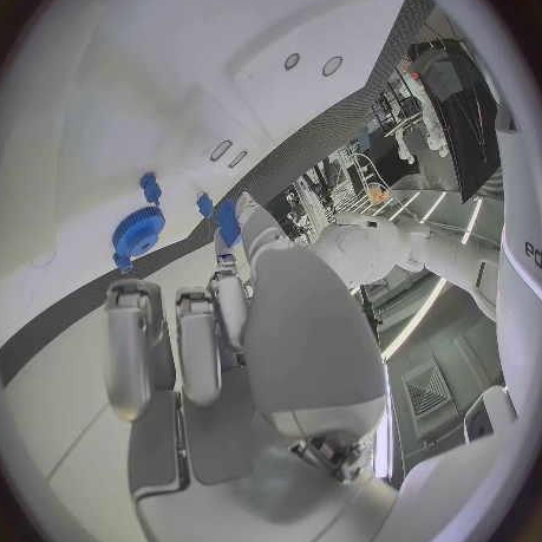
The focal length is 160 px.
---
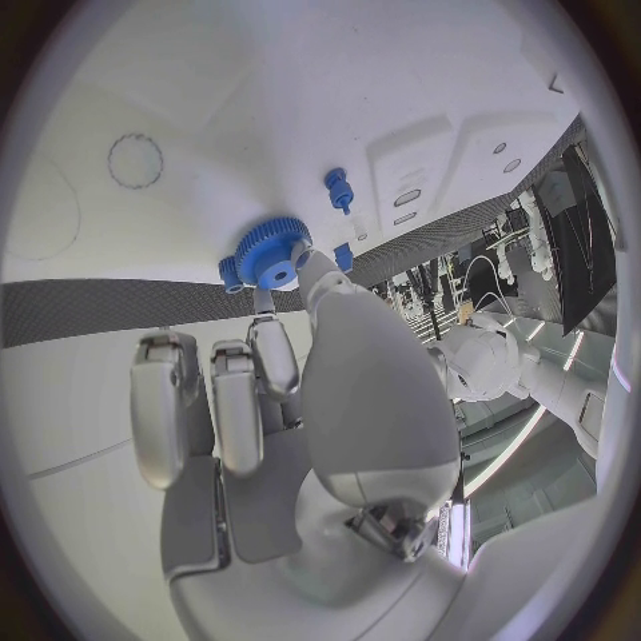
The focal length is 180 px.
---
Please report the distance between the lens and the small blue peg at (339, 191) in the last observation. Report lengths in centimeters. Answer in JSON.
{"estimate_cm": 9.1}

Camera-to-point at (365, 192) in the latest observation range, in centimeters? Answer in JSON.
{"estimate_cm": 11.4}

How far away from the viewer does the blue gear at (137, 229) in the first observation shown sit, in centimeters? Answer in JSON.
{"estimate_cm": 12.6}

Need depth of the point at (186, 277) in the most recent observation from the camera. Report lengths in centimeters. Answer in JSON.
{"estimate_cm": 13.7}

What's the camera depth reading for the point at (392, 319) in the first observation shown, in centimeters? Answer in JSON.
{"estimate_cm": 245.1}

